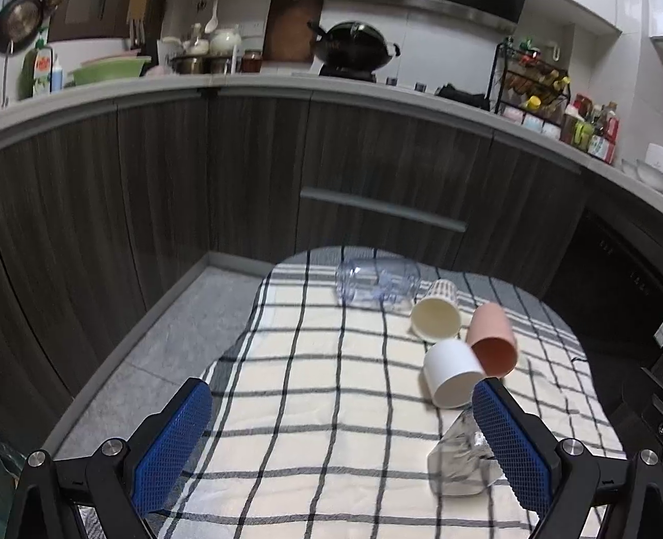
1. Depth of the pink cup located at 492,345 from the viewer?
38.9 cm
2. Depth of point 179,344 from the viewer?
98.4 cm
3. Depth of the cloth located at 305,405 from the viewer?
32.8 cm
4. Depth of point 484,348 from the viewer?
39.5 cm
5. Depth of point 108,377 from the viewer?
78.4 cm
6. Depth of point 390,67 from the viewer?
128.8 cm
